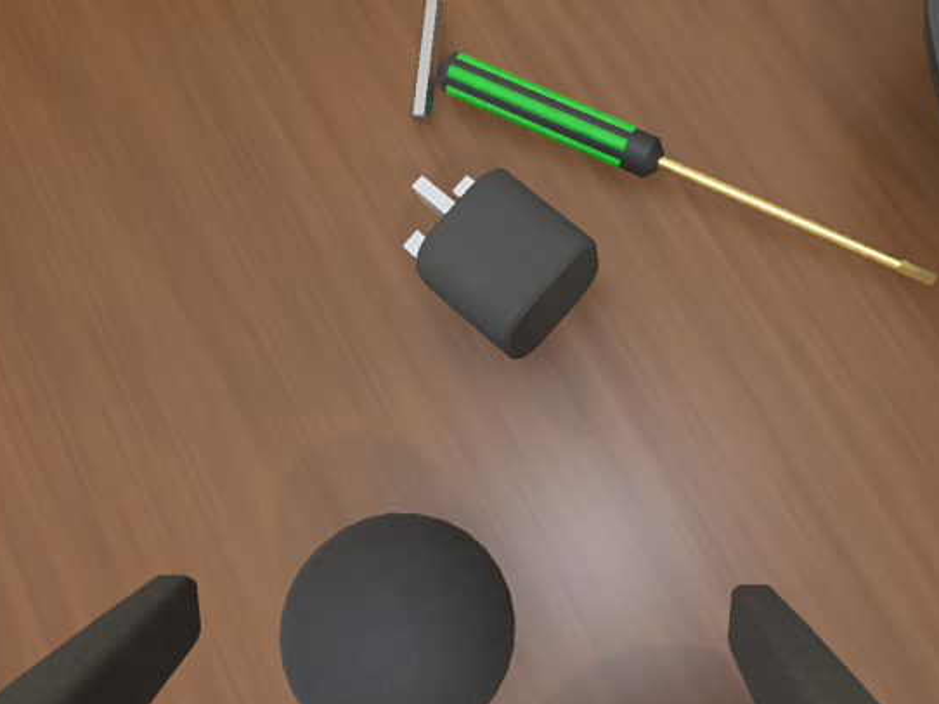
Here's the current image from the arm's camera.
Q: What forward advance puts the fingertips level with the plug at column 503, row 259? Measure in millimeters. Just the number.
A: 77
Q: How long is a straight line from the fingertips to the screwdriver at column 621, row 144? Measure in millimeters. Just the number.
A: 144
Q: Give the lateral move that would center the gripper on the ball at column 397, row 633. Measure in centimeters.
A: left 1.6
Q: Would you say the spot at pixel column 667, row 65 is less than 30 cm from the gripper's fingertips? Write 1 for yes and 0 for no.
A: 1
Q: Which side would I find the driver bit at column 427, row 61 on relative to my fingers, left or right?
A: left
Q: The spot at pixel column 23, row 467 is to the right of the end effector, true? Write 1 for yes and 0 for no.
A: 0
